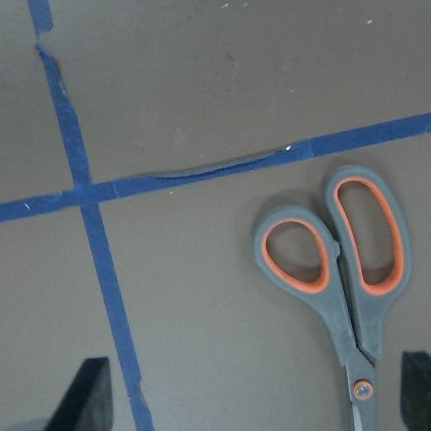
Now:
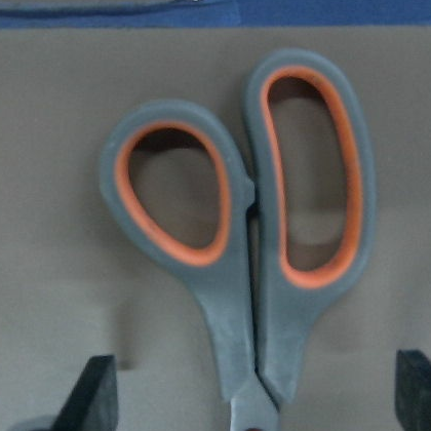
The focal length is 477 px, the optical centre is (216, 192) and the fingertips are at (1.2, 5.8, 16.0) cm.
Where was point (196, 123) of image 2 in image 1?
[301, 217]
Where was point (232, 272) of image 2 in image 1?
[334, 293]
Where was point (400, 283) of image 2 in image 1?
out of view
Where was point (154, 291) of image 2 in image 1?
[288, 309]
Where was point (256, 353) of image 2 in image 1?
[355, 335]
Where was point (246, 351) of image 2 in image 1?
[350, 335]
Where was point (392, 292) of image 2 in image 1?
[430, 288]
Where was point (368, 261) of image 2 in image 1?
[411, 274]
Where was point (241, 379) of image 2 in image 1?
[349, 351]
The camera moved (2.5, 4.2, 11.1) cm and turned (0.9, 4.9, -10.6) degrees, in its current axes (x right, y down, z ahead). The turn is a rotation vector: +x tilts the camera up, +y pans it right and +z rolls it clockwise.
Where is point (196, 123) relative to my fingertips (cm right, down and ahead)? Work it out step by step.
Same point in image 1: (301, 217)
Lens distortion: small
Corrected for the turn = (301, 217) rotated by (-0.9, -4.9, 10.6) degrees = (253, 235)
Disparity in y = 235 − 123 = 112 px
Pixels from centre = 235 − 192 = 43 px
Depth = (focal length × move down − pixels from centre × move ahead) ÷ disparity = (477 × 4.2 − 43 × 11.1) ÷ 112 = (2003.4 − 477.3) ÷ 112 = 1526.1 ÷ 112 = 13.6 cm
Right of the camera = (x − centre x) × depth ÷ focal length = (196 − 216) × 13.6 ÷ 477 = -0.6 cm
Down from the camera = (y − centre y) × depth ÷ focal length = (123 − 192) × 13.6 ÷ 477 = -2.0 cm
From the fingertips = (right, down, depth) − fingertips = (-0.6, -2.0, 13.6) − (1.2, 5.8, 16.0) = (-1.8, -7.8, -2.4) cm
Between the fingers? no
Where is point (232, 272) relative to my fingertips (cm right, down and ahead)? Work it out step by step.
Same point in image 1: (334, 293)
Lens distortion: small
Corrected for the turn = (334, 293) rotated by (-0.9, -4.9, 10.6) degrees = (271, 315)
Disparity in y = 315 − 272 = 43 px
Pixels from centre = 315 − 192 = 123 px
Depth = (focal length × move down − pixels from centre × move ahead) ÷ disparity = (477 × 4.2 − 123 × 11.1) ÷ 43 = (2003.4 − 1365.3) ÷ 43 = 638.1 ÷ 43 = 14.8 cm
Right of the camera = (x − centre x) × depth ÷ focal length = (232 − 216) × 14.8 ÷ 477 = 0.5 cm
Down from the camera = (y − centre y) × depth ÷ focal length = (272 − 192) × 14.8 ÷ 477 = 2.5 cm
From the fingertips = (right, down, depth) − fingertips = (0.5, 2.5, 14.8) − (1.2, 5.8, 16.0) = (-0.7, -3.3, -1.2) cm
Between the fingers? no
